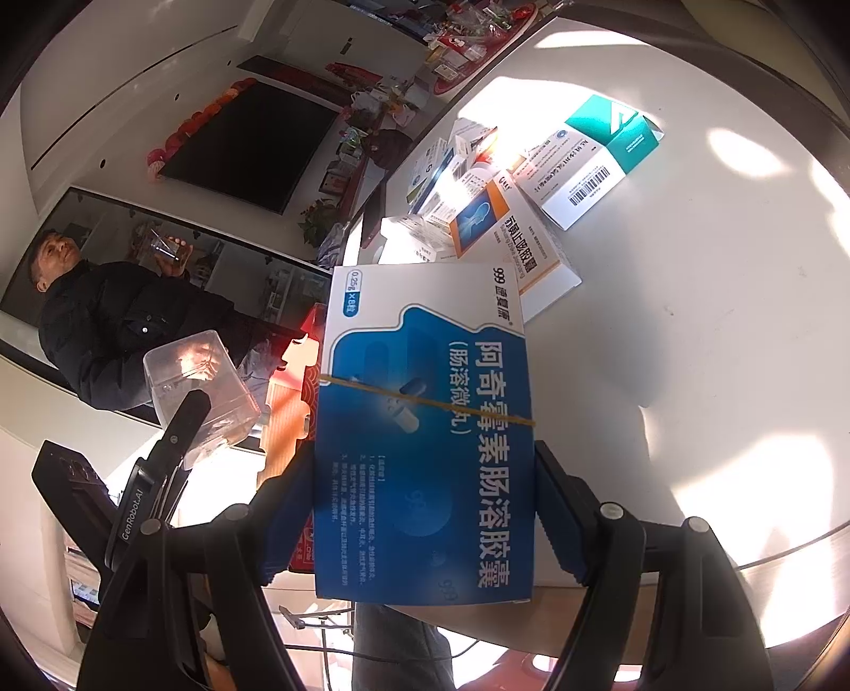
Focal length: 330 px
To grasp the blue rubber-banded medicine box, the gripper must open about 7.2 cm.
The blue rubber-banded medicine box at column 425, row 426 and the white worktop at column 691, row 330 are 13.5 cm apart.
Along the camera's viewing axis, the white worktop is 11.9 cm out.
